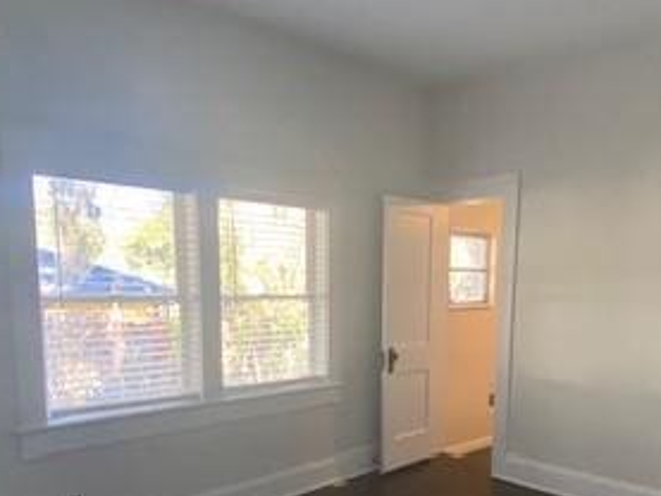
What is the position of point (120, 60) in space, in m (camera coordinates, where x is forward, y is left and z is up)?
(3.52, 1.02, 0.88)

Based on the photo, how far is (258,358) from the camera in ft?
13.4

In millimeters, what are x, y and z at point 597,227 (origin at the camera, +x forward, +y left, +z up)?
(4074, -1753, 111)

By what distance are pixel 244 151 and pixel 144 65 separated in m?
0.69

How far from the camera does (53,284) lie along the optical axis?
3233 millimetres

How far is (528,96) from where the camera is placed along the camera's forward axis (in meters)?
4.51

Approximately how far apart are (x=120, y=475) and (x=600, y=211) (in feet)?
10.8

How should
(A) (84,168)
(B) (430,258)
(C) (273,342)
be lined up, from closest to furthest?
(A) (84,168), (C) (273,342), (B) (430,258)

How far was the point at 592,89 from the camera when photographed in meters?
4.16

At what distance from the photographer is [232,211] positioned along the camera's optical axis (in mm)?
3984

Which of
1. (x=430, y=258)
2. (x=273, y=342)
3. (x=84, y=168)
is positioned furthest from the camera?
(x=430, y=258)

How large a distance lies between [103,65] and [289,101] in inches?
46.3

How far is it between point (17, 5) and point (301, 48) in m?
1.66

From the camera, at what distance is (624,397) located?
3.83 m

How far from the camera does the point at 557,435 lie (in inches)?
164

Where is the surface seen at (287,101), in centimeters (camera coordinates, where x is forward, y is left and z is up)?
(425, 24, 87)

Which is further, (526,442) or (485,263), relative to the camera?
(485,263)

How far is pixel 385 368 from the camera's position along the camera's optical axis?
182 inches

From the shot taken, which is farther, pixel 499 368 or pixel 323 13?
pixel 499 368

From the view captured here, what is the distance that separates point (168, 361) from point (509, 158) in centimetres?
271

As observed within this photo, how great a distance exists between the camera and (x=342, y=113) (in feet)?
14.9

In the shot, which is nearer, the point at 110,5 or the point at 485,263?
the point at 110,5

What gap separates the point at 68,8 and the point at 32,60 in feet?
1.06
